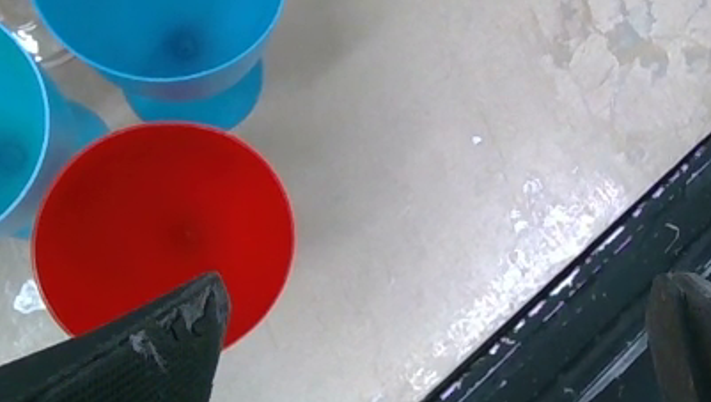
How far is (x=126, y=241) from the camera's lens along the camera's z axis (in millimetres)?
350

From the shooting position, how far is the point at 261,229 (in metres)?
0.32

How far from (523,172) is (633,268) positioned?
3.73 inches

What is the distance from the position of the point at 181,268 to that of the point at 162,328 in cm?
26.1

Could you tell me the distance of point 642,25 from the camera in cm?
47.8

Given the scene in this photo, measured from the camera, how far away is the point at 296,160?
44.6 centimetres

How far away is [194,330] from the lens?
0.14 metres

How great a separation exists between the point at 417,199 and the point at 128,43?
0.590 feet

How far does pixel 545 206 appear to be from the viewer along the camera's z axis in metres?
0.46

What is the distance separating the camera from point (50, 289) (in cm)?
26.8

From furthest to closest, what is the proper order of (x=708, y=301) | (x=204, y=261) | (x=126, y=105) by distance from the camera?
1. (x=126, y=105)
2. (x=204, y=261)
3. (x=708, y=301)

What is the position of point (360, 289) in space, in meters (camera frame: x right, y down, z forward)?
(0.005, 0.051, 0.448)

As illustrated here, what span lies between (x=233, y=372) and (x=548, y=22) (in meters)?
0.28

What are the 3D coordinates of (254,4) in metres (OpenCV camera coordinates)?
(-0.041, -0.082, 0.327)

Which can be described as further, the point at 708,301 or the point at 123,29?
the point at 123,29

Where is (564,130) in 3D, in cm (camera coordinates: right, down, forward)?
(13.3, -4.5, 46.8)

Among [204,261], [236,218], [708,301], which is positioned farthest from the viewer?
[204,261]

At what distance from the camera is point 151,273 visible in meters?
0.36

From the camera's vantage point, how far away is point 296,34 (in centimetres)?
44.9

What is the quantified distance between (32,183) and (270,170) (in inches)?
2.95

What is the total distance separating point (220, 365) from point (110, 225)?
133 millimetres

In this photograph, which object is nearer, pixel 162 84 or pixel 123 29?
pixel 162 84

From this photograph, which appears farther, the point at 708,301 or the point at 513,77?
the point at 513,77
